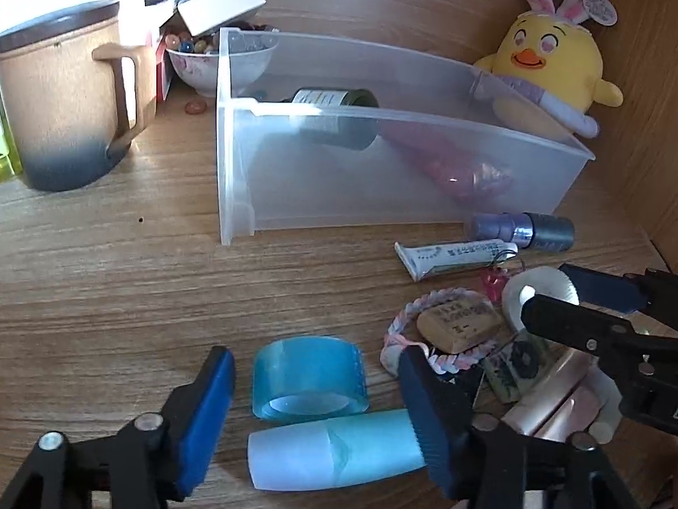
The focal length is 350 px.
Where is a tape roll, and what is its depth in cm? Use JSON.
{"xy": [306, 379], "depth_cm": 10.1}
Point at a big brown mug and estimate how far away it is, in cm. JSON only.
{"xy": [58, 63], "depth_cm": 12.4}
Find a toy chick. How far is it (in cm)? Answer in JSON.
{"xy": [548, 58], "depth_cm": 28.4}
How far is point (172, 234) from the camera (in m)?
0.178
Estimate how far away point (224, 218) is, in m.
0.166
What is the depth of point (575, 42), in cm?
26.2
